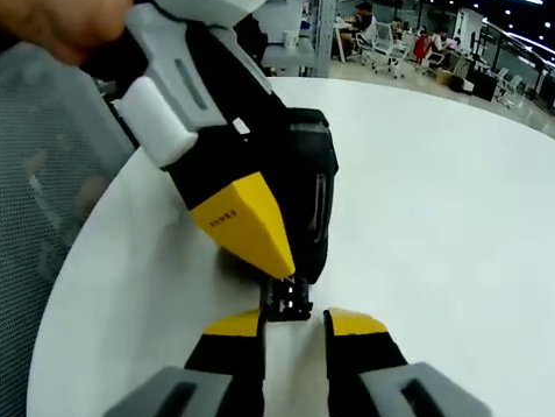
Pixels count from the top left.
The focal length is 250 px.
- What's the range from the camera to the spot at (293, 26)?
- Approx. 91.8 centimetres
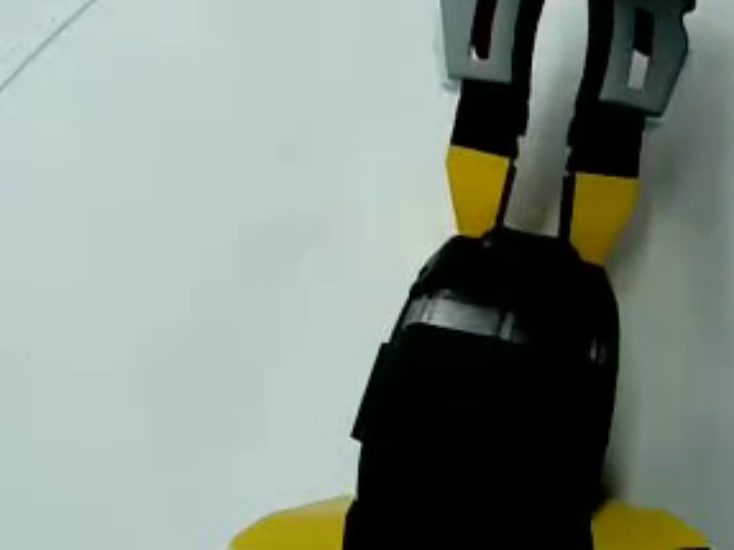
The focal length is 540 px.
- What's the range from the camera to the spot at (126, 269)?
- Approx. 22.0 centimetres
